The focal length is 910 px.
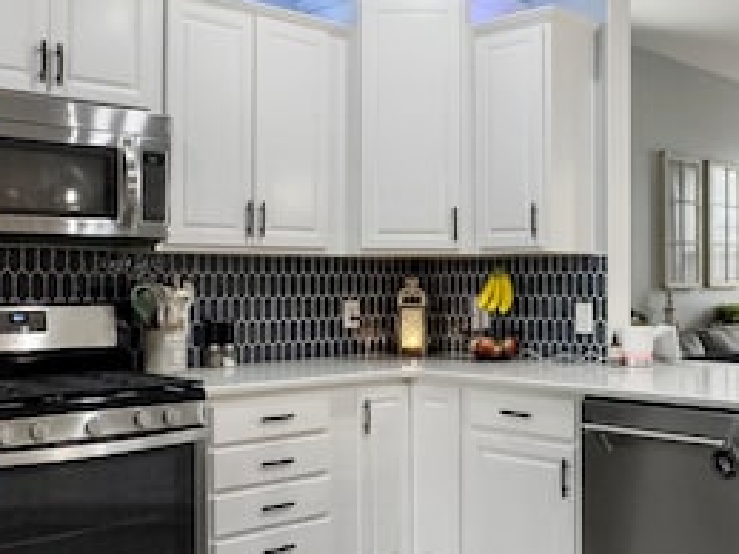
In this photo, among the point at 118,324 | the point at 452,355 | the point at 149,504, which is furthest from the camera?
the point at 452,355

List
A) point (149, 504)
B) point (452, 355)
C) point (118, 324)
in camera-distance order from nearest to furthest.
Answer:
point (149, 504), point (118, 324), point (452, 355)

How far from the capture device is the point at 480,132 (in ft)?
12.3

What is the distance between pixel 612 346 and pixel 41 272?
2.19m

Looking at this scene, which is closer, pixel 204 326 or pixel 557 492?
pixel 557 492

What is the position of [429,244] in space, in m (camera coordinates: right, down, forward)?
(0.26, -0.14, 3.82)

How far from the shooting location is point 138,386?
2.94 metres

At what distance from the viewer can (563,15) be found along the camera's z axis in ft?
11.7

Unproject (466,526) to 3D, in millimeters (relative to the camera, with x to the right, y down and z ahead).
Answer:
(378, 947, 3426)

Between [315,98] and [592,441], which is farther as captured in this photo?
[315,98]

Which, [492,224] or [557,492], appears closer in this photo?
[557,492]

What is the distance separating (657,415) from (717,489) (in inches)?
11.4

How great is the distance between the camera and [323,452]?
3.38 meters

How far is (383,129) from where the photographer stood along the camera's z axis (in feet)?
12.6

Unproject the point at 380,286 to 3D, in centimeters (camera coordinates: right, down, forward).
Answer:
(7, 5, 441)

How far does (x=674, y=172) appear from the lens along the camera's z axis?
6.42 m

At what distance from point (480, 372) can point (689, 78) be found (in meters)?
4.20

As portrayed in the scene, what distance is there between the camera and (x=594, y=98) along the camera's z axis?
3746mm

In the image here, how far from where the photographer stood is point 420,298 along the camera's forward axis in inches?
162

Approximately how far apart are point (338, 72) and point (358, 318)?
1.16 meters

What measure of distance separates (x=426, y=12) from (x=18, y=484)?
236 centimetres

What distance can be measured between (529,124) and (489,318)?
977mm

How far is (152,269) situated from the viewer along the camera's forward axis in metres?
3.66
